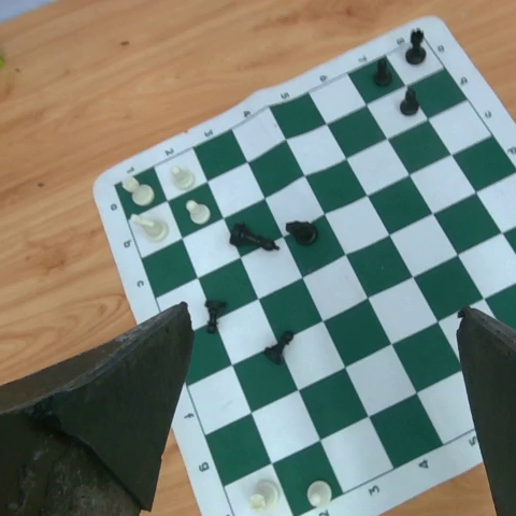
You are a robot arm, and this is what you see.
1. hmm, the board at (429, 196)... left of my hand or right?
right
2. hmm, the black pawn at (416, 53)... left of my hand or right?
right
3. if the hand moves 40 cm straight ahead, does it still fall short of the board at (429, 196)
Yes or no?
No
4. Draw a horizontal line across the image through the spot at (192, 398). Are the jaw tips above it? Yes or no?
Yes
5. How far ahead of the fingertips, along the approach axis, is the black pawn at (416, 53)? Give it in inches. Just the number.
11.8
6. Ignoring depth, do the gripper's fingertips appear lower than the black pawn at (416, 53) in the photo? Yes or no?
Yes
